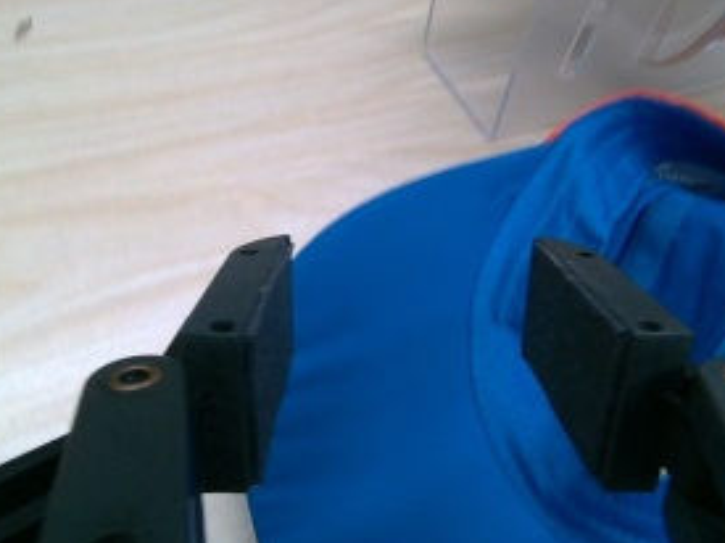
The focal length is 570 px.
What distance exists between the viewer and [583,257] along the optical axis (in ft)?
0.33

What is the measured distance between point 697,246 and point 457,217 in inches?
3.09

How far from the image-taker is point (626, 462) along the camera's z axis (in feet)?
0.27

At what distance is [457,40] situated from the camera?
0.915 ft

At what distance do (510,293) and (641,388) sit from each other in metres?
0.09

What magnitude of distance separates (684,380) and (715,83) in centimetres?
26.2

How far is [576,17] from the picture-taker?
20.7 cm

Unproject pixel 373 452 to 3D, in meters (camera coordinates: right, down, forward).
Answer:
(0.003, 0.048, 0.152)

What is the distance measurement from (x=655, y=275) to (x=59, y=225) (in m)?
0.20

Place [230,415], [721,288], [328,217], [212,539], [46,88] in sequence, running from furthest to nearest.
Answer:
[46,88], [328,217], [721,288], [212,539], [230,415]

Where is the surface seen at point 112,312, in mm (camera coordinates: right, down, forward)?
(-78, 13, 179)

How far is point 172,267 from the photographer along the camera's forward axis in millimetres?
191

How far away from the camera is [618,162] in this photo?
0.19 meters

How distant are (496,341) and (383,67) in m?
0.15

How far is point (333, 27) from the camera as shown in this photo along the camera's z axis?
281 mm

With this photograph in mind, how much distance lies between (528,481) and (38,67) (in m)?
0.25

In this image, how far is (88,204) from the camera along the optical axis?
0.20m

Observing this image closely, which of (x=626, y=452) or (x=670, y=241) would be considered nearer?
(x=626, y=452)

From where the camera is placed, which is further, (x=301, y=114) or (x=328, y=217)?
(x=301, y=114)

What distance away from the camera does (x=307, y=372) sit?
151 millimetres

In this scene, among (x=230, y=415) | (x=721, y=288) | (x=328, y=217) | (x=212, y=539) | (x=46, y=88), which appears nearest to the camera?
(x=230, y=415)

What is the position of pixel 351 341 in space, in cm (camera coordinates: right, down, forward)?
(-0.3, 1.9, 15.6)

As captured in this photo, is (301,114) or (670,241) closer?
(670,241)
